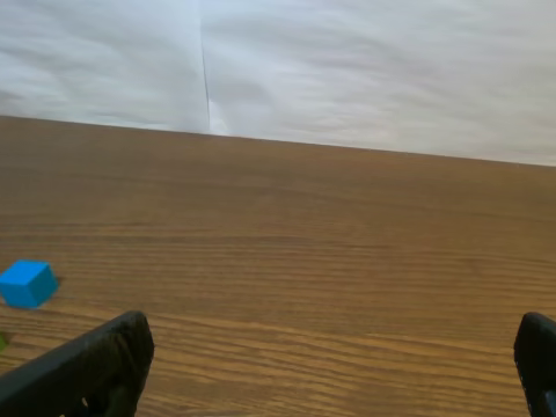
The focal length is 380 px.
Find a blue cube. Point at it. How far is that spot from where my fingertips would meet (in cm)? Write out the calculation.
Where the fingertips would meet: at (333, 329), depth ≈ 9.9 cm
Blue cube: at (24, 284), depth ≈ 29.5 cm
Forward = object depth - fingertip depth = 29.5 - 9.9 = 19.6 cm
Right of the fingertips ≈ -24.2 cm
Down from the fingertips ≈ 2.6 cm
Straight-line distance = √(forward² + right² + down²) = √(19.6² + (-24.2)² + 2.6²) = 31.2 cm
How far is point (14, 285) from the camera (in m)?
0.296
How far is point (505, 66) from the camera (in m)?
0.540
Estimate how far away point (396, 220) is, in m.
0.455
